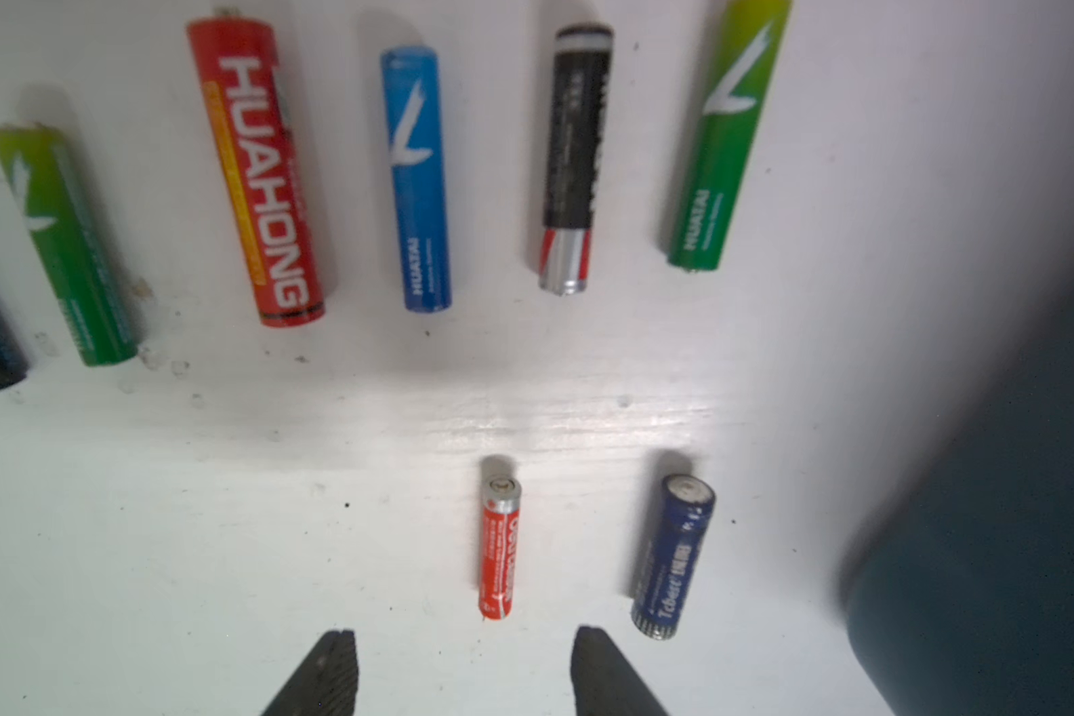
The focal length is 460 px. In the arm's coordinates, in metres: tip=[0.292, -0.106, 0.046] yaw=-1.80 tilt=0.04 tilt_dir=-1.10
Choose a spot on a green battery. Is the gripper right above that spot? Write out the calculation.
Green battery: pixel (34, 154)
Where the gripper would land: (466, 521)
Gap right in the picture ~ -0.076 m
Gap up in the picture ~ 0.088 m
Picture right, in the arm's axes = (cos(yaw), sin(yaw)) = (cos(-1.80), sin(-1.80)) = (-0.227, -0.974)
Picture up, in the arm's axes = (-sin(yaw), cos(yaw)) = (0.974, -0.227)
Move = gap right * picture right + gap up * picture up = -0.076 * (-0.227, -0.974) + 0.088 * (0.974, -0.227) = (0.103, 0.054) m
Target = tip + move = (0.292, -0.106) + (0.103, 0.054) = (0.395, -0.052) m
Distance to move = sqrt(0.103**2 + 0.054**2) = 0.116 m
Lined up (within 0.02 m)? 0.116 >= 0.02, so no
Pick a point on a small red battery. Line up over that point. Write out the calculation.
Small red battery: pixel (233, 44)
Where the gripper would land: (466, 521)
Gap right in the picture ~ -0.036 m
Gap up in the picture ~ 0.103 m
Picture right, in the arm's axes = (cos(yaw), sin(yaw)) = (cos(-1.80), sin(-1.80)) = (-0.227, -0.974)
Picture up, in the arm's axes = (-sin(yaw), cos(yaw)) = (0.974, -0.227)
Move = gap right * picture right + gap up * picture up = -0.036 * (-0.227, -0.974) + 0.103 * (0.974, -0.227) = (0.108, 0.012) m
Target = tip + move = (0.292, -0.106) + (0.108, 0.012) = (0.400, -0.094) m
Distance to move = sqrt(0.108**2 + 0.012**2) = 0.109 m
Lined up before the move (within 0.02 m)? 0.109 >= 0.02, so no
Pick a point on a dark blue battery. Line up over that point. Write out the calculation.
Dark blue battery: pixel (409, 66)
Where the gripper would land: (466, 521)
Gap right in the picture ~ -0.009 m
Gap up in the picture ~ 0.101 m
Picture right, in the arm's axes = (cos(yaw), sin(yaw)) = (cos(-1.80), sin(-1.80)) = (-0.227, -0.974)
Picture up, in the arm's axes = (-sin(yaw), cos(yaw)) = (0.974, -0.227)
Move = gap right * picture right + gap up * picture up = -0.009 * (-0.227, -0.974) + 0.101 * (0.974, -0.227) = (0.100, -0.014) m
Target = tip + move = (0.292, -0.106) + (0.100, -0.014) = (0.392, -0.120) m
Distance to move = sqrt(0.100**2 + (-0.014)**2) = 0.101 m
Lined up before the move (within 0.02 m)? 0.101 >= 0.02, so no
